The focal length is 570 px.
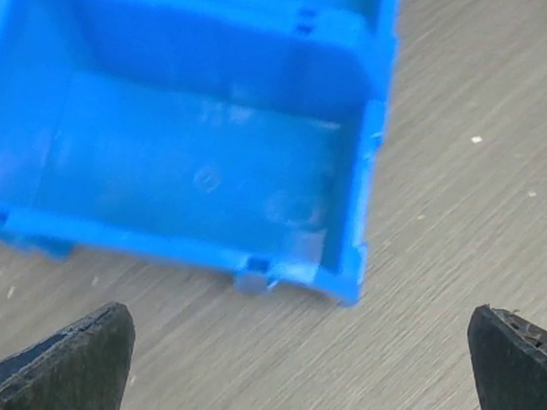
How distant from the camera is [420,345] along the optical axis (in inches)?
16.11

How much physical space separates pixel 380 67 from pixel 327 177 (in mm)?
94

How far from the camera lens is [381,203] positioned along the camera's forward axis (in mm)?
434

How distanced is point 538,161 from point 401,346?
0.19m

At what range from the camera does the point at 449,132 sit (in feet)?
1.48

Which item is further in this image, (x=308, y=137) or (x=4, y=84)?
(x=308, y=137)

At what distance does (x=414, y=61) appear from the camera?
465 mm

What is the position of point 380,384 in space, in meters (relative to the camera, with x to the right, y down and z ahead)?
(0.077, 0.129, 0.401)

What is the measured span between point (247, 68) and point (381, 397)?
24.7cm

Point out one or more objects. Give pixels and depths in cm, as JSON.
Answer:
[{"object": "blue bin", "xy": [156, 151], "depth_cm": 43.1}]

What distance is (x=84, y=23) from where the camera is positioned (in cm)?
37.6

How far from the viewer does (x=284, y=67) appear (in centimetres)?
37.5

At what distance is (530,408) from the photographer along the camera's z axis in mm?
103

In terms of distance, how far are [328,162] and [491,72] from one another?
162 millimetres

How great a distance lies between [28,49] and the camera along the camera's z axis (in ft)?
1.20

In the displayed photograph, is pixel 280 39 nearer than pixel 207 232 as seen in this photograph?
Yes

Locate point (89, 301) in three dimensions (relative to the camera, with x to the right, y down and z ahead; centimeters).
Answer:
(-12.6, 6.8, 40.4)
